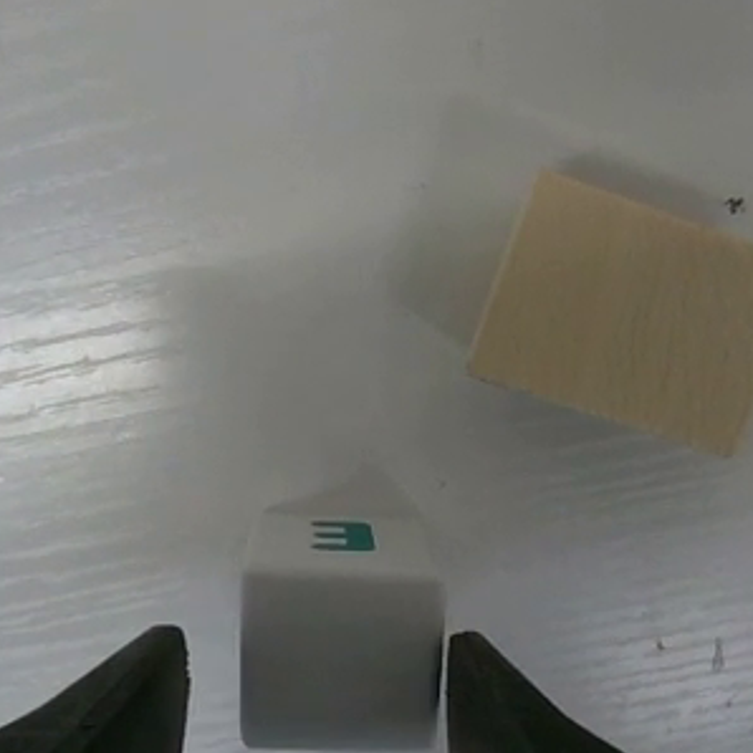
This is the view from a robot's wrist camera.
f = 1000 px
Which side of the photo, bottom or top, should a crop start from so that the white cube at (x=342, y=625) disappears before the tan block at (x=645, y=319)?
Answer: bottom
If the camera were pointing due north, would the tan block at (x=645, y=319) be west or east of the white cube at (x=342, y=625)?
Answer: east
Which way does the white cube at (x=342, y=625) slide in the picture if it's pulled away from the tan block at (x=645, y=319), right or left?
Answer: left
